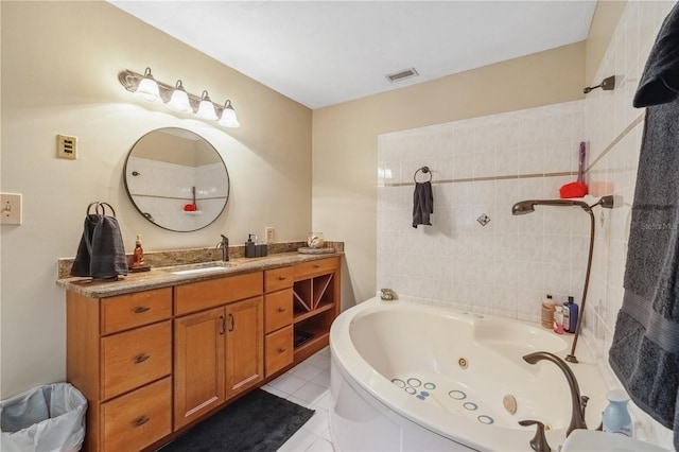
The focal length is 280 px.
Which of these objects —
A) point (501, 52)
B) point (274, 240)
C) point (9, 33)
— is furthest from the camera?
point (274, 240)

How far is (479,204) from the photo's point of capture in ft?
7.07

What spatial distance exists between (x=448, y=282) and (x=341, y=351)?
118cm

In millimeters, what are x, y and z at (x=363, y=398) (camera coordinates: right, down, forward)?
(103, 742, 1223)

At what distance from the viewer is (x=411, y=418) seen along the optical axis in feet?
3.32

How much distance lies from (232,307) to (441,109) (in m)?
2.18

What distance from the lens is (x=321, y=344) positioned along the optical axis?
269 cm

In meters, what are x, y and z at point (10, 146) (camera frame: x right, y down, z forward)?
(-1.51, -0.36, 1.30)

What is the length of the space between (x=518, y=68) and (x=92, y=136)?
277 cm

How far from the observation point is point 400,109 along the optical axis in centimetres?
254

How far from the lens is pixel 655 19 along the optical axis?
796 mm

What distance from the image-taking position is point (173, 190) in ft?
6.39

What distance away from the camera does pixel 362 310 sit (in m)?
2.14

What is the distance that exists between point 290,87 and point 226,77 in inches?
22.4

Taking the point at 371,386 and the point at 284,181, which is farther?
the point at 284,181

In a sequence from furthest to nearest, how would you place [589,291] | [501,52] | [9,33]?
[501,52], [589,291], [9,33]

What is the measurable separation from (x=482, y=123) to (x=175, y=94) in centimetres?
216

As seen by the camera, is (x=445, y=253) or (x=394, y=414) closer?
(x=394, y=414)

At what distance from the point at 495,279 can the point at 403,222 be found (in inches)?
32.8

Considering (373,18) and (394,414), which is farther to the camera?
(373,18)

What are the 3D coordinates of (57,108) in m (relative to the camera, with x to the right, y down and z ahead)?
(-1.43, -0.59, 1.44)

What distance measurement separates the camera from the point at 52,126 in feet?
4.66

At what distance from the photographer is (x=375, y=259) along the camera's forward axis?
2.68 m
